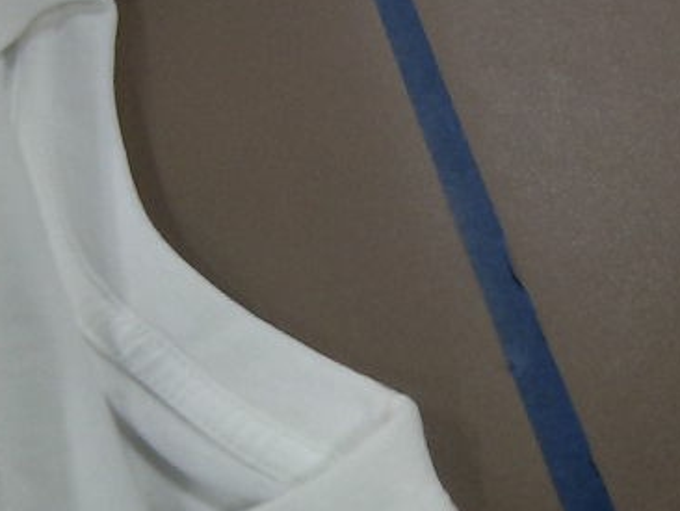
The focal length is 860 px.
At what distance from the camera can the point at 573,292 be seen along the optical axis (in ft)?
0.628

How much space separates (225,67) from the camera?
23.6 cm

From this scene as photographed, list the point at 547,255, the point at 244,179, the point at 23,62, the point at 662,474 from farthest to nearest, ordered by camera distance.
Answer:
the point at 23,62, the point at 244,179, the point at 547,255, the point at 662,474

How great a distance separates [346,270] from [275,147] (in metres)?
0.040

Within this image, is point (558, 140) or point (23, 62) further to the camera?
point (23, 62)

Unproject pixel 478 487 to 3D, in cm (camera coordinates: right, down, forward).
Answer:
(2.8, 4.8, 17.5)

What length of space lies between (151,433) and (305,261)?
52 mm

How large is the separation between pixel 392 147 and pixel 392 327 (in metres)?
0.049

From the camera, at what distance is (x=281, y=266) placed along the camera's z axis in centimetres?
20.6

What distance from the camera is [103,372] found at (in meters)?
0.198

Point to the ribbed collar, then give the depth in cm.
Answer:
[201,428], 18.9 cm

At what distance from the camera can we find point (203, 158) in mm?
223

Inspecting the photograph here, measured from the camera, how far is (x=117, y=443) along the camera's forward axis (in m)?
0.187

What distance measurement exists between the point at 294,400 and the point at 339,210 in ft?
0.160

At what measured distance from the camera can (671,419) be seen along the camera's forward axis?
0.175 m

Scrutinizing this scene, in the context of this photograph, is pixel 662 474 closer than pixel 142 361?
Yes

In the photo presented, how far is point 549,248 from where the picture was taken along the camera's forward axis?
19.7 centimetres

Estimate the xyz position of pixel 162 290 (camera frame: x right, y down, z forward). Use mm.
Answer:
(-41, 8, 206)
